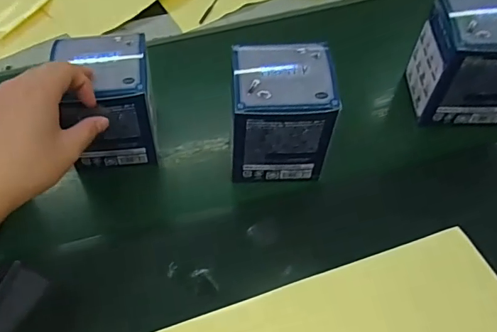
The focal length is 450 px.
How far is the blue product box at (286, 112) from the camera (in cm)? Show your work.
Opposite edges: (286, 44), (286, 181)
Real size ~ 12.2 cm
Size in the image = 181 - 44 = 137 px
Depth = focal length * real size / size in the image = 450 * 12.2 / 137 = 40.1 cm
